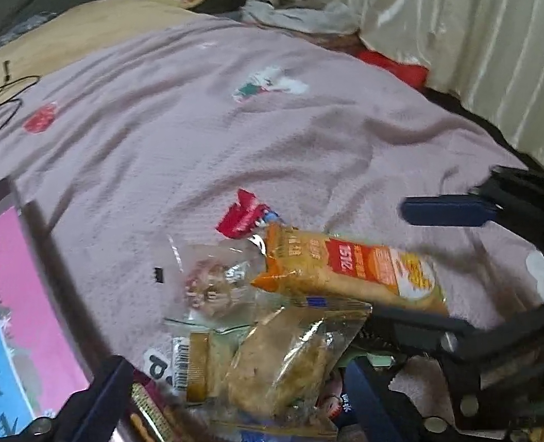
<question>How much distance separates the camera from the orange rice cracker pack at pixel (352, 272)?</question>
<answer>Approximately 13.7 cm.</answer>
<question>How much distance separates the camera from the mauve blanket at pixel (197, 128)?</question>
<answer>Approximately 29.2 cm.</answer>
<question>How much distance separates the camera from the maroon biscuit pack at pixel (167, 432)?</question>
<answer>Approximately 11.7 cm.</answer>
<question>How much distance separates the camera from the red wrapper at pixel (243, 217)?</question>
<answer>Approximately 18.7 cm.</answer>
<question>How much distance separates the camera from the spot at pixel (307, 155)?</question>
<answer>Approximately 25.8 cm.</answer>
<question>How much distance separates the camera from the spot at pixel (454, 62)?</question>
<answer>Approximately 111.9 cm.</answer>
